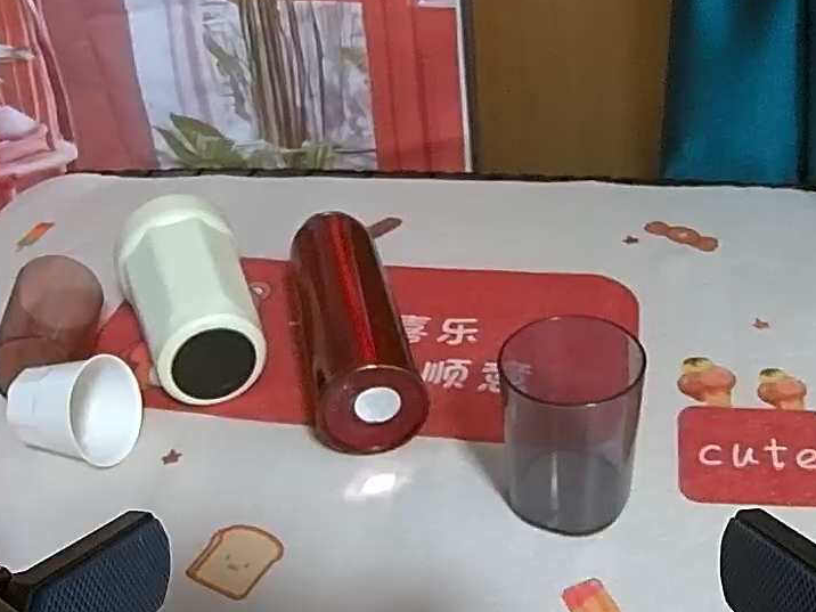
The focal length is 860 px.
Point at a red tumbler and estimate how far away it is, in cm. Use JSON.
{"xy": [358, 332], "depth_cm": 48.7}
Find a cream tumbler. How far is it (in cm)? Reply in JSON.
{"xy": [190, 298], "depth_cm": 49.3}
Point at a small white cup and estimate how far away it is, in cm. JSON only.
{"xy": [76, 409], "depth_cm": 45.1}
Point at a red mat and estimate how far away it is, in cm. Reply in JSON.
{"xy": [463, 350], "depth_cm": 55.0}
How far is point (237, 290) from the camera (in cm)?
51.5
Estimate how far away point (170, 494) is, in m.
0.458
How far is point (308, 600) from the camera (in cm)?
39.5
